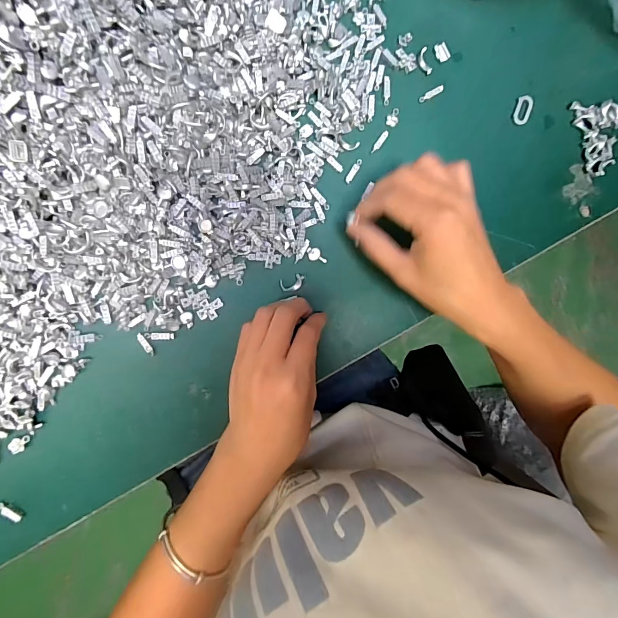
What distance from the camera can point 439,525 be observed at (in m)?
0.208

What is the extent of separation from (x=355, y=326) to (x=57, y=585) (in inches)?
47.97

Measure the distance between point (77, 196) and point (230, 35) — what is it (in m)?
0.158

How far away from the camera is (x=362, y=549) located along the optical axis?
215mm

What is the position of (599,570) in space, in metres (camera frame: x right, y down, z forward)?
(0.125, 0.112, 0.173)

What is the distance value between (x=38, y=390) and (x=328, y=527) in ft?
0.764

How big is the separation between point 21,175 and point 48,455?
211mm

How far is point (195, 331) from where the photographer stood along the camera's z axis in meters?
0.291

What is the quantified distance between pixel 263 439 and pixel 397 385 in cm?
23.9

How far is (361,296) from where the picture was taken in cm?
30.9

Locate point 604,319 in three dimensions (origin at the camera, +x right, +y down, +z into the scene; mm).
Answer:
(920, 28, 1199)

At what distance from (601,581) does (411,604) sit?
0.081 m

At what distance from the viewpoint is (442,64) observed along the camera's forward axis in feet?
0.979

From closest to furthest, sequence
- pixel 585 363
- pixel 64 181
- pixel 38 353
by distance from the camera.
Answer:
pixel 64 181 → pixel 38 353 → pixel 585 363

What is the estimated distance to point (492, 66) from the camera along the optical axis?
0.308 meters

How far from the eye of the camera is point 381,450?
33.8 centimetres

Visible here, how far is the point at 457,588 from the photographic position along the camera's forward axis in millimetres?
187

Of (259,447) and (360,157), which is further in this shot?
(360,157)

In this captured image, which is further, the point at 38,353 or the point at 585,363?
the point at 585,363

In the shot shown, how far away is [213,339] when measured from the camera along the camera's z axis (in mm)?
294

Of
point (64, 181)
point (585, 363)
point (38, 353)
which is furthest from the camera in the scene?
point (585, 363)

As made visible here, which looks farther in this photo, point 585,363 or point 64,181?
point 585,363

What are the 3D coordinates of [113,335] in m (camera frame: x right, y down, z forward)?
(-0.153, 0.020, 0.282)
